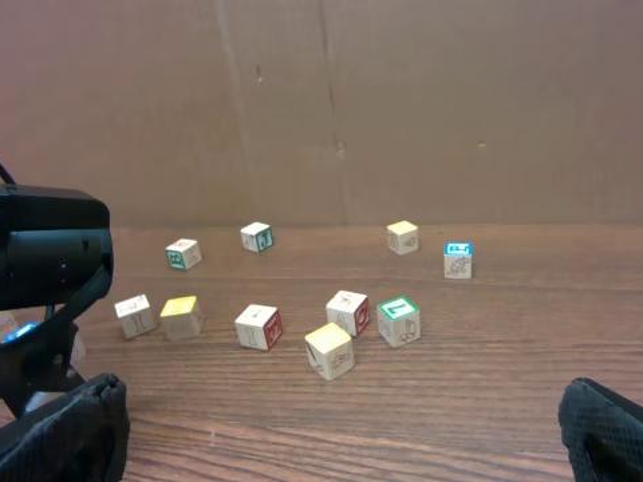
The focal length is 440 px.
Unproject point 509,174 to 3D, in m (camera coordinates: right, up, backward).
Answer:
(0.253, 0.089, -0.564)

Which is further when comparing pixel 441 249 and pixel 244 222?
pixel 244 222

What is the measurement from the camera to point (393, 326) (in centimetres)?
38.0

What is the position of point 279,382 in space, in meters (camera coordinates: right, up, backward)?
(-0.035, -0.119, -0.369)

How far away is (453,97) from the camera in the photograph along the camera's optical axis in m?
0.54

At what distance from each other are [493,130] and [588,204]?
0.535ft

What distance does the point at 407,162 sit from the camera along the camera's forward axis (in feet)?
1.95

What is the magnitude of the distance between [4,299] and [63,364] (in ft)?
0.26

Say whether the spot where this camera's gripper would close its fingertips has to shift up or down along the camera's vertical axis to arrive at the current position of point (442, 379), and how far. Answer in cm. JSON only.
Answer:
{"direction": "down", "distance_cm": 7.7}

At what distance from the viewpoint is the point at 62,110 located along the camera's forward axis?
0.74 meters

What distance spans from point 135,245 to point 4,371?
16.74 inches

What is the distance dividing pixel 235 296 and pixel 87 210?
260 millimetres

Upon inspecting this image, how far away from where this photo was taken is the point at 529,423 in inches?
11.51

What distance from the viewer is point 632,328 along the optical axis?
14.16 inches

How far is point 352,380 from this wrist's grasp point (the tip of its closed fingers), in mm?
276

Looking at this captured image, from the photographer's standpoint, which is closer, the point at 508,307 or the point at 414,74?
the point at 508,307

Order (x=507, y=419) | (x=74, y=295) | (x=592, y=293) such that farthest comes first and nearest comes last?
(x=592, y=293), (x=507, y=419), (x=74, y=295)

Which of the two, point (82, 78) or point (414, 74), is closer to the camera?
point (414, 74)

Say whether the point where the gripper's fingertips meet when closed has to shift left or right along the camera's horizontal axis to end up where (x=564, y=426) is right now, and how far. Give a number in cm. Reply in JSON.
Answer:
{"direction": "right", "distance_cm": 4.7}

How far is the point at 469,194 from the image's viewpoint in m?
0.59

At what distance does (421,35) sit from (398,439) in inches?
18.04

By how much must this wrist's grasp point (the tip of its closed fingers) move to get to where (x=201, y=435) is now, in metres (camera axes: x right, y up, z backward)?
(-0.095, -0.111, -0.235)

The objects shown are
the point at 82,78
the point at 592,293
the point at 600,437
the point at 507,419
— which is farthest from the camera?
the point at 82,78

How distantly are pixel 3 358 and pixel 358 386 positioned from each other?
0.792 feet

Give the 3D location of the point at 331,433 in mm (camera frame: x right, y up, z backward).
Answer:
(8, -139, -313)

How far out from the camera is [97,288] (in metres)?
0.27

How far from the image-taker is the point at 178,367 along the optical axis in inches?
16.08
